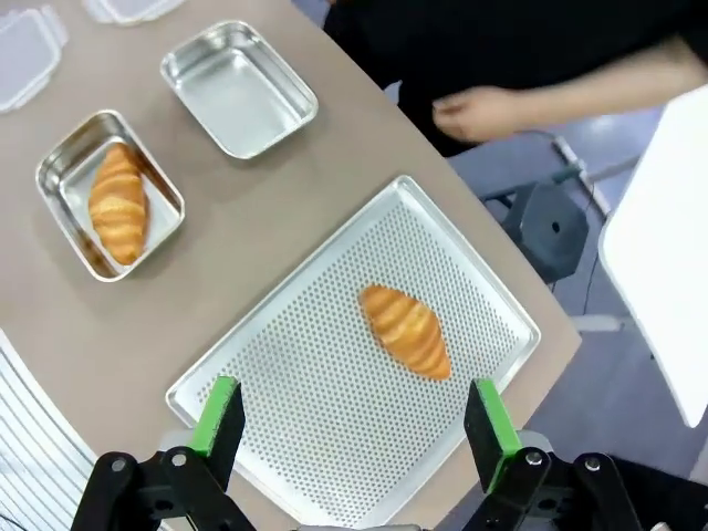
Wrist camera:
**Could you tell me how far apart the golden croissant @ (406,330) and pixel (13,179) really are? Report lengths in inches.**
21.5 in

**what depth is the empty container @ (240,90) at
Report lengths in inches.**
18.6 in

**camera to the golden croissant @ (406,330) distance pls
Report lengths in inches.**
17.4 in

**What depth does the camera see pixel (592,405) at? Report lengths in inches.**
64.4 in

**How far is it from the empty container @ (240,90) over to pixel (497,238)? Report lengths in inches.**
16.0 in

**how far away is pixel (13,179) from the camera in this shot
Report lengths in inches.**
15.0 in

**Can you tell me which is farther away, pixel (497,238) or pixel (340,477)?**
Pixel (497,238)

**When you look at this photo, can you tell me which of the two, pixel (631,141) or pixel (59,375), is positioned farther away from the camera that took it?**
Pixel (631,141)

